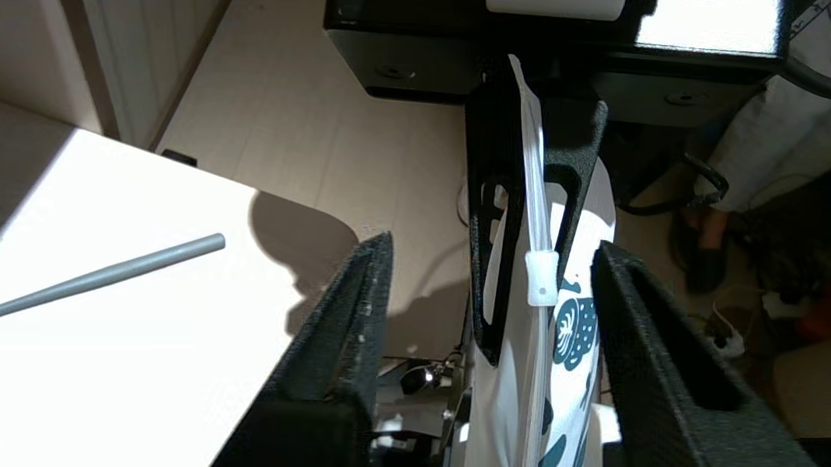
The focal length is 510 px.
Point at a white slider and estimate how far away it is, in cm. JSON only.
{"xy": [542, 277], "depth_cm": 10.6}
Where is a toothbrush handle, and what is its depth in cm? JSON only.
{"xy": [94, 280], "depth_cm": 30.2}
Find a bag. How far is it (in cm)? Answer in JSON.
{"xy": [567, 386], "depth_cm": 16.0}
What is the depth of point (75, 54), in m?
0.29
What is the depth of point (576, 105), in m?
0.12
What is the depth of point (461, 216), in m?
1.33
